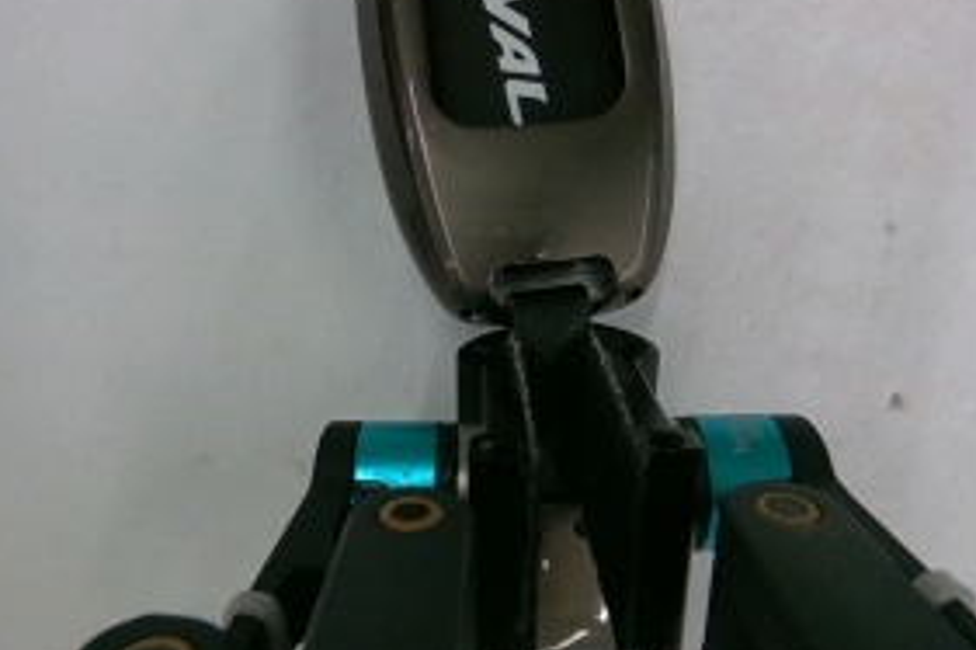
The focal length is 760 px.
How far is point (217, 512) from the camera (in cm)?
11.5
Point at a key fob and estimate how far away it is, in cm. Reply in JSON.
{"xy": [512, 33], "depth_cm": 8.9}
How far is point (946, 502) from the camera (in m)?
0.12
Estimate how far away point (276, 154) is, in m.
0.12
